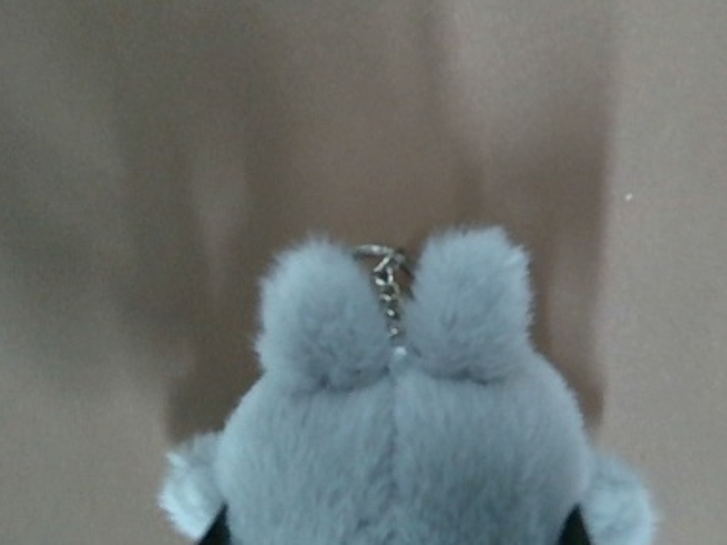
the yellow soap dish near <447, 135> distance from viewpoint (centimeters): Can't see any yellow soap dish
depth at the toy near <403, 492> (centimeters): 12.1
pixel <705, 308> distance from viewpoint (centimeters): 15.9
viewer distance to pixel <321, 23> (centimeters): 13.9
